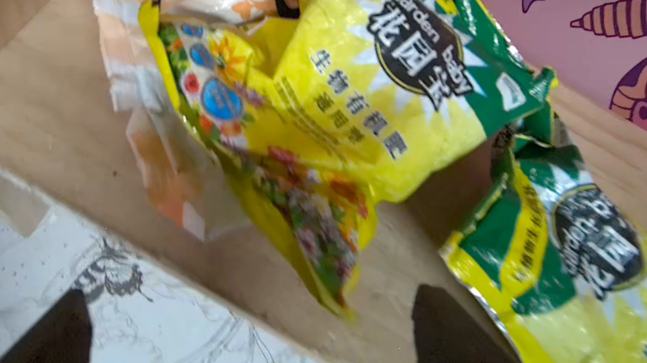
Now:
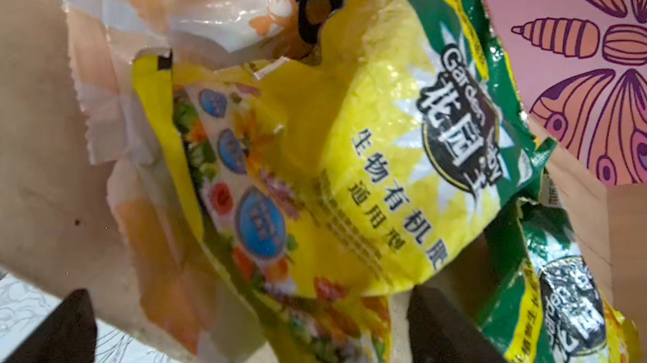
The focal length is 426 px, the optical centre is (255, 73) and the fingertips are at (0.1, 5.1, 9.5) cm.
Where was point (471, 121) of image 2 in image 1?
[422, 38]
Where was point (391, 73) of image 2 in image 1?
[339, 5]
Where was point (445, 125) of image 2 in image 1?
[397, 43]
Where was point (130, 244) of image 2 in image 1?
[141, 158]
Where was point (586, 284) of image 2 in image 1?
[606, 212]
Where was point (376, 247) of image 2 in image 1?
[336, 138]
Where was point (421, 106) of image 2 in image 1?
[371, 29]
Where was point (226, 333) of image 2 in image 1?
[208, 207]
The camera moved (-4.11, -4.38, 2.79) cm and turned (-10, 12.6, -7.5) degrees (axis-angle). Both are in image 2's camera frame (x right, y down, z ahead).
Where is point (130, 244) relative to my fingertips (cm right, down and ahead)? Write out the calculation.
Match in image 1: (141, 158)
Lens distortion: small
Corrected for the turn = (141, 158) rotated by (10, -12.6, 7.5) degrees = (29, 64)
Parallax in y = 64 - 244 = -180 px
Pixels from centre = 64 - 73 = -9 px
Depth = (focal length · move down - pixels from centre · move ahead) / parallax = (426 · (-4.38) - (-9) · 2.79) / (-180) = (-1865.88 - (-25.11)) / (-180) = -1840.77 / (-180) = 10.2 cm
Right of the camera ≈ -3.0 cm
Down from the camera ≈ 3.8 cm
From the fingertips = (right, down, depth) - fingertips = (-3.0, 3.8, 10.2) - (0.1, 5.1, 9.5) = (-3.1, -1.3, 0.7) cm
Between the fingers? maybe
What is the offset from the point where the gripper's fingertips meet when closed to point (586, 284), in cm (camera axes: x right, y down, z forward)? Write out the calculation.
Match in image 1: (606, 212)
Lens distortion: small
Corrected for the turn = (606, 212) rotated by (10, -12.6, 7.5) degrees = (448, 152)
Parallax in x = 448 - 586 = -138 px
Pixels from centre = 448 - 255 = 193 px
Depth = (focal length · move right - pixels from centre · move ahead) / parallax = (426 · (-4.11) - 193 · 2.79) / (-138) = (-1750.86 - 538.47) / (-138) = -2289.33 / (-138) = 16.6 cm
Right of the camera ≈ 12.9 cm
Down from the camera ≈ 7.7 cm
From the fingertips = (right, down, depth) - fingertips = (12.9, 7.7, 16.6) - (0.1, 5.1, 9.5) = (12.8, 2.6, 7.1) cm
Between the fingers? no
